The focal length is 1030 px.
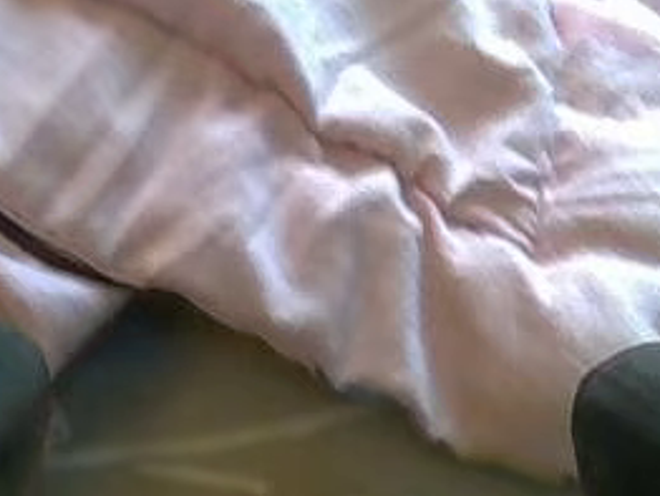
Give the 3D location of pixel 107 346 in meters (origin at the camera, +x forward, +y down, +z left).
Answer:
(0.227, 0.022, 0.051)

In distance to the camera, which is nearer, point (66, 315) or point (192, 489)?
point (66, 315)

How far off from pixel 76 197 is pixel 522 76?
0.108 meters

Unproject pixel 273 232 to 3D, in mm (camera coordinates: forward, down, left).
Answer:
(211, -3, 12)

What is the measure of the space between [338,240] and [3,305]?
0.070 metres

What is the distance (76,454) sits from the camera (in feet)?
0.724

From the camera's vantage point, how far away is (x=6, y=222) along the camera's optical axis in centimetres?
19.5

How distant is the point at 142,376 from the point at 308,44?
8.2 centimetres

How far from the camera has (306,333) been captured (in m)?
0.210

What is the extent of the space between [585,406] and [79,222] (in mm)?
122

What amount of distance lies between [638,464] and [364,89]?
153 mm

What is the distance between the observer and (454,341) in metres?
0.213

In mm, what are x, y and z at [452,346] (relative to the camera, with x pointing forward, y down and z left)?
(213, 21, -25)

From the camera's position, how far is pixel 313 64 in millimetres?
226

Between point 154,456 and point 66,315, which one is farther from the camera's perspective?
point 154,456

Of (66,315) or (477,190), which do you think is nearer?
(66,315)

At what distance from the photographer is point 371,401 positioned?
221 mm

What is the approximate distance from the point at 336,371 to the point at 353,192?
1.50 inches

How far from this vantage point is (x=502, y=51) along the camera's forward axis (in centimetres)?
24.5

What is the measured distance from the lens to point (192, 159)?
0.688ft

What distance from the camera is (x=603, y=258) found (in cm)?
22.0
